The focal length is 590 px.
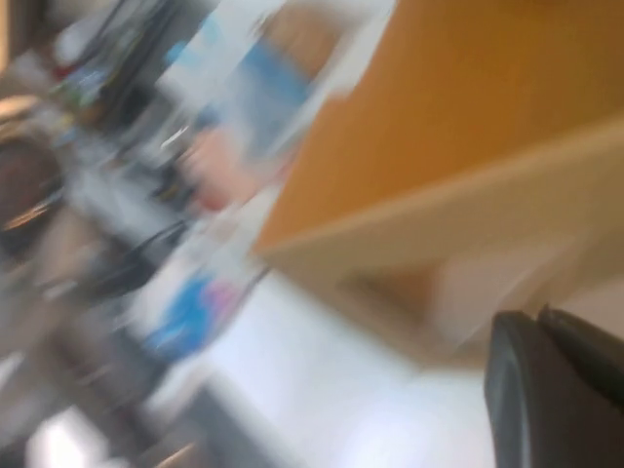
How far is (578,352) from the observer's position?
95mm

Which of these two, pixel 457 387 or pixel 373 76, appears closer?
pixel 373 76

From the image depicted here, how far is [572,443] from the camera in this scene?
70 mm

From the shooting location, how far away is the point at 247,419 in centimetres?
70.6

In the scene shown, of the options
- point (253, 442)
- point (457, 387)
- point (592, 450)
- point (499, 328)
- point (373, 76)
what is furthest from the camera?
point (253, 442)

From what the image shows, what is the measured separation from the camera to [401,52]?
371mm

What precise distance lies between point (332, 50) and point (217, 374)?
0.772 meters

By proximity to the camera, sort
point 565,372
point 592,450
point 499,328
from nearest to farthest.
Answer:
point 592,450 → point 565,372 → point 499,328

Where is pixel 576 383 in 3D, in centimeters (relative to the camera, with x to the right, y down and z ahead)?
(3.9, 2.1, 8.6)

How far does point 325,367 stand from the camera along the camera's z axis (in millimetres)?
649

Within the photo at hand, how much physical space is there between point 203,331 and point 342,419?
386 millimetres

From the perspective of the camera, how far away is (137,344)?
1058 millimetres

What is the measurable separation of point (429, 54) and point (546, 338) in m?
0.311

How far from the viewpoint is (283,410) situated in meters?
0.657

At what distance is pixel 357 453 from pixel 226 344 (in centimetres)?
37.9

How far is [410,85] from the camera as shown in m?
0.366

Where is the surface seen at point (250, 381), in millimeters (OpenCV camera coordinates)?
(-69, 180, 752)

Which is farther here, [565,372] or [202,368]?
[202,368]

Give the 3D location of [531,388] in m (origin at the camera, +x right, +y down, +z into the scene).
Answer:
(0.033, 0.021, 0.085)

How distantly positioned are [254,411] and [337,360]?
135mm

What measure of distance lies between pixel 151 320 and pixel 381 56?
0.675 metres

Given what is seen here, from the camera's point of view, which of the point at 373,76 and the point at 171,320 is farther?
the point at 171,320

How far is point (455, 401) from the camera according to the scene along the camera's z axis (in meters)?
0.485
